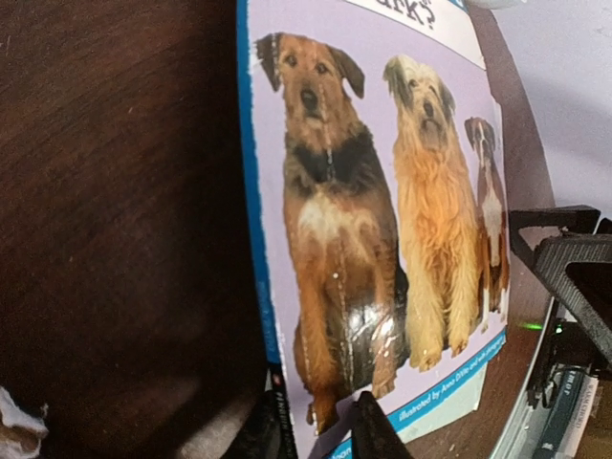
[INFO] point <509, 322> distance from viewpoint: 25 centimetres
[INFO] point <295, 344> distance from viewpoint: 8 centimetres
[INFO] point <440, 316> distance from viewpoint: 12 centimetres
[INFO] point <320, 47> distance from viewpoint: 9 centimetres
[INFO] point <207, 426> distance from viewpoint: 9 centimetres
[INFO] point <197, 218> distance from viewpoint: 9 centimetres
